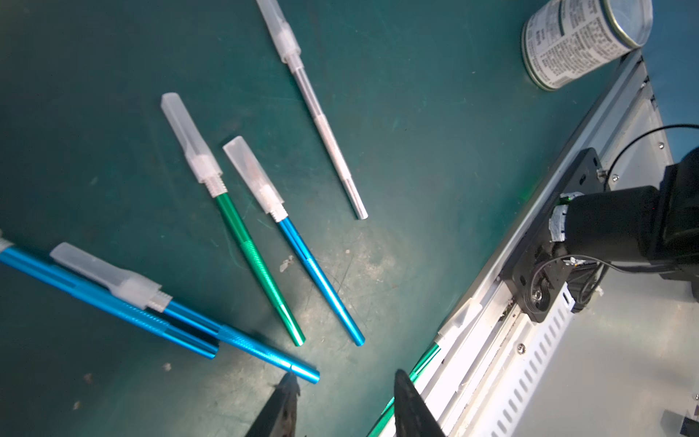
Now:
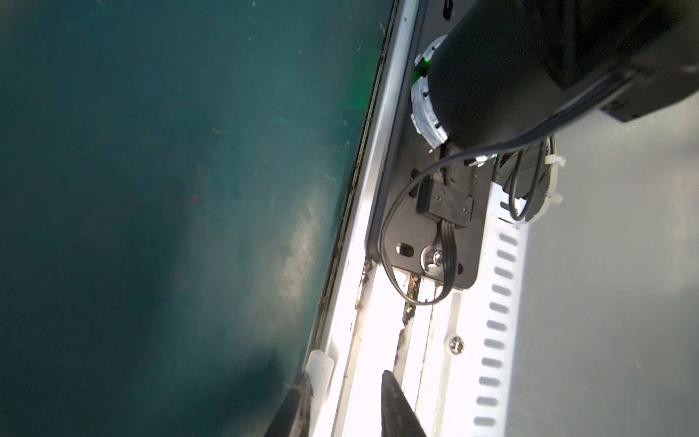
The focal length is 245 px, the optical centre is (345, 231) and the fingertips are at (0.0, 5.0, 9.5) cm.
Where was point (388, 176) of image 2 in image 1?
[527, 239]
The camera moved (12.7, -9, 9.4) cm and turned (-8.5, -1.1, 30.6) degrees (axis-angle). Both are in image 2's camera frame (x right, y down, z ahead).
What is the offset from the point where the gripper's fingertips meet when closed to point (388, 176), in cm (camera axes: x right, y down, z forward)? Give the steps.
Same point in image 1: (527, 239)
Lens distortion: small
With the camera's turn undone = (527, 239) rotated by (8.5, 1.1, -30.6) degrees = (509, 104)
Parallax in x = 509 - 388 = 121 px
Pixels from centre = 509 - 345 = 164 px
Depth = (focal length × move right - pixels from centre × move ahead) / parallax = (245 × 12.7 - 164 × 9.4) / 121 = (3111.5 - 1541.6) / 121 = 1569.9 / 121 = 13.0 cm
Right of the camera ≈ 2.3 cm
Down from the camera ≈ -2.7 cm
From the fingertips = (right, down, depth) - fingertips = (2.3, -2.7, 13.0) - (0.0, 5.0, 9.5) = (2.3, -7.7, 3.5) cm
Between the fingers? no
